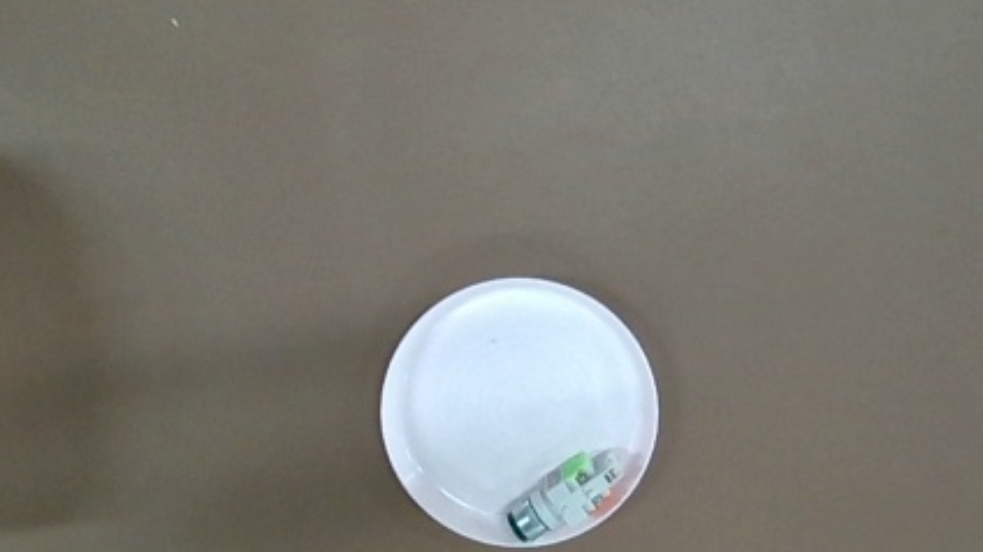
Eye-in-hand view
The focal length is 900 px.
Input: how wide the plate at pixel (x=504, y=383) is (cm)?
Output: 18.6 centimetres
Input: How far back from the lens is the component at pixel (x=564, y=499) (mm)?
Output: 589 millimetres
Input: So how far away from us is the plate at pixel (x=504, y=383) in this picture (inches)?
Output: 24.0 inches
